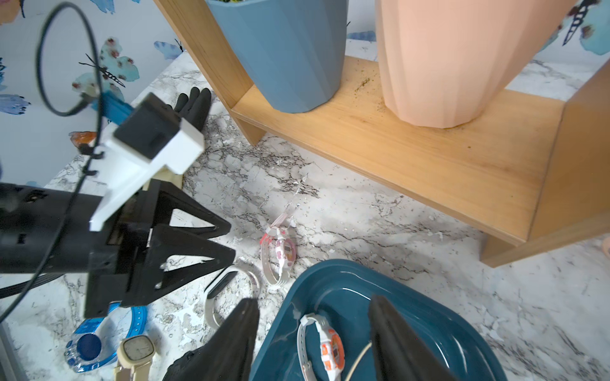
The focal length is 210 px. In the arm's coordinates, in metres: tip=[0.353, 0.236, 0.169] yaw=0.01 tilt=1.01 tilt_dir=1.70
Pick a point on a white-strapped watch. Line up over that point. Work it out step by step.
White-strapped watch: at (331, 345)
Going straight down, the gripper lands at: (335, 319)
Offset right in the image ≈ -0.002 m
Offset up in the image ≈ -0.020 m
Image right, in the arm's axes = (cos(yaw), sin(yaw)) = (cos(0.01), sin(0.01)) = (1.000, 0.010)
Image up, in the arm's axes = (-sin(yaw), cos(yaw)) = (-0.010, 1.000)
Move = offset right · image right + offset up · image up = -0.002 · (1.000, 0.010) + (-0.020) · (-0.010, 1.000) = (-0.002, -0.020) m
New position = tip + move = (0.353, 0.236) + (-0.002, -0.020) = (0.351, 0.216) m
Length of the move = √((-0.002)² + (-0.020)²) = 0.02010 m
Lined up before moving (within 0.02 m)? 0.02010 ≥ 0.02, so no
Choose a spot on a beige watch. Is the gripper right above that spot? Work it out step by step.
Beige watch: at (136, 348)
Going straight down, the gripper lands at: (335, 319)
Offset right in the image ≈ -0.225 m
Offset up in the image ≈ -0.028 m
Image right, in the arm's axes = (cos(yaw), sin(yaw)) = (cos(0.01), sin(0.01)) = (1.000, 0.010)
Image up, in the arm's axes = (-sin(yaw), cos(yaw)) = (-0.010, 1.000)
Move = offset right · image right + offset up · image up = -0.225 · (1.000, 0.010) + (-0.028) · (-0.010, 1.000) = (-0.225, -0.030) m
New position = tip + move = (0.353, 0.236) + (-0.225, -0.030) = (0.128, 0.206) m
Length of the move = √((-0.225)² + (-0.030)²) = 0.227 m
Lined up (within 0.02 m)? 0.227 ≥ 0.02, so no
